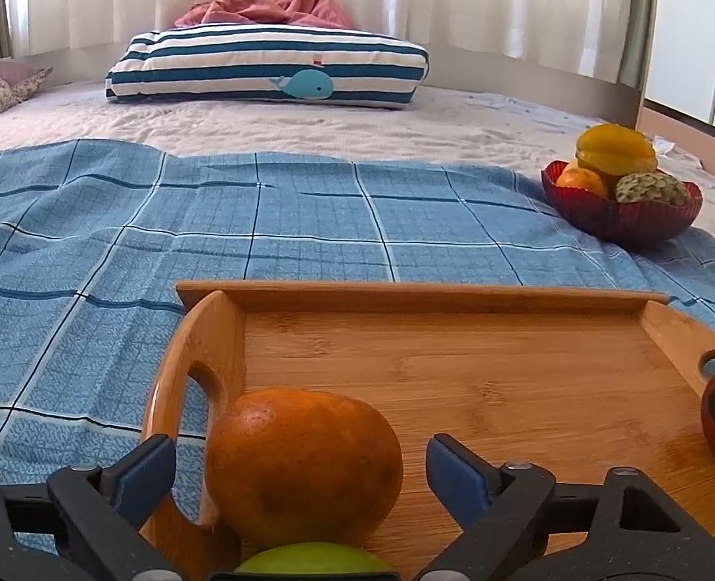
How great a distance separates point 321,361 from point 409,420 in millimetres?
60

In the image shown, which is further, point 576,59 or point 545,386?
point 576,59

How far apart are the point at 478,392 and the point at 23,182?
500 mm

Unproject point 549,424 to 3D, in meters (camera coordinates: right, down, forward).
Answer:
(0.106, 0.070, 0.245)

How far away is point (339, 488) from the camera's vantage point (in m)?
0.135

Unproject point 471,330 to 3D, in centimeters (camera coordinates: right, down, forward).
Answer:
(7.4, 2.5, 31.1)

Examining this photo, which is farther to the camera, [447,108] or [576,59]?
[576,59]

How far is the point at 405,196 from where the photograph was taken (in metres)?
0.527

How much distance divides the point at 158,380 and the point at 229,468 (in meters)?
0.073

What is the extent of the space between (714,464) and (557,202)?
400mm

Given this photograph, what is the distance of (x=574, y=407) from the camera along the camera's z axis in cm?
25.8

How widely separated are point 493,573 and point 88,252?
36.4 centimetres

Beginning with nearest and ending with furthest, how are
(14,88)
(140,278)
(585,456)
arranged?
(585,456) → (140,278) → (14,88)

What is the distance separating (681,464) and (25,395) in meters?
0.363

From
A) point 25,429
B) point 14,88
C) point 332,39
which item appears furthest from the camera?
point 14,88

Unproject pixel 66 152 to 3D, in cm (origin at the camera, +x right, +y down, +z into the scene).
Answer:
(-32.8, -16.5, 47.4)

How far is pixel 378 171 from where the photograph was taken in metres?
0.558

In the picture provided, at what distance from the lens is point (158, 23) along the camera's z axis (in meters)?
1.294

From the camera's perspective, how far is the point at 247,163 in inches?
21.30

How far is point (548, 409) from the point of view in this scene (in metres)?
0.255

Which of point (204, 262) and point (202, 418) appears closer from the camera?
point (202, 418)

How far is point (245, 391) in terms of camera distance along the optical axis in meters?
0.241

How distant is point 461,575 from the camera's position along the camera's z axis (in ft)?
0.200
